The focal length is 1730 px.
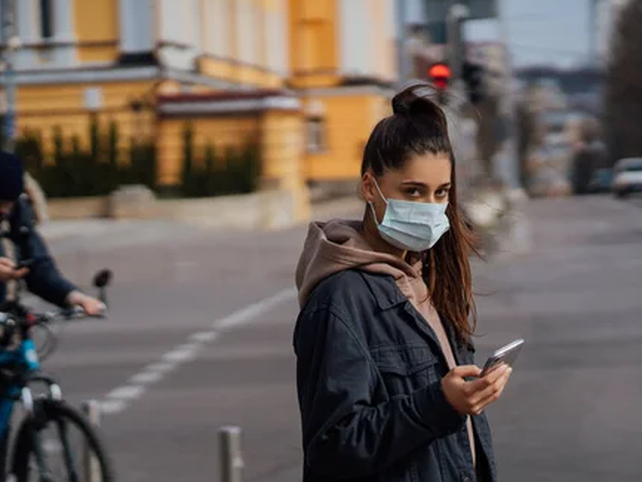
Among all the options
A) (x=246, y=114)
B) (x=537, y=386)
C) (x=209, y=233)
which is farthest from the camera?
(x=246, y=114)

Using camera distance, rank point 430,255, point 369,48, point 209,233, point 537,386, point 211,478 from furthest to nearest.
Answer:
1. point 369,48
2. point 209,233
3. point 537,386
4. point 211,478
5. point 430,255

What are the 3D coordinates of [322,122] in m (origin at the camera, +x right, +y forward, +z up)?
(0.06, 65.12, 4.46)

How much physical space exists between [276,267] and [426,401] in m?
25.4

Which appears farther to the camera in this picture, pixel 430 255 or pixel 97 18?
pixel 97 18

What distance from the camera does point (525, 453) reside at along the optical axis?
954 centimetres

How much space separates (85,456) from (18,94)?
32.8 m

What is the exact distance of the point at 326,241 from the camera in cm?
335

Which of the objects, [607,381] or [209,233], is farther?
[209,233]

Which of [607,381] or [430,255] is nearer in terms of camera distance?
[430,255]

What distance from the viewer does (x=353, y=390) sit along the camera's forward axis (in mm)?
3197

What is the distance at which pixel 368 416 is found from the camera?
3.21 metres

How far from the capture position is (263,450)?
9.99m

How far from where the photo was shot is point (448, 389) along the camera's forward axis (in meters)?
3.15

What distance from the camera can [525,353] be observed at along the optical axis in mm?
14576

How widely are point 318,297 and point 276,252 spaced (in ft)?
93.7

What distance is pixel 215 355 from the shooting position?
50.3ft

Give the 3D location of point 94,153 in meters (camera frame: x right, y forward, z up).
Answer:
(-5.02, 38.43, 1.94)

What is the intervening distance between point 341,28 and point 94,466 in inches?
2352

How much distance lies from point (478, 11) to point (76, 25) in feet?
49.6

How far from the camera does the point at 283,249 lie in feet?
107

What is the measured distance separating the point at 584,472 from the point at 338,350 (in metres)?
5.93

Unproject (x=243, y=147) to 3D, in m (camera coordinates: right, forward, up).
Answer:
(-1.93, 43.47, 2.34)
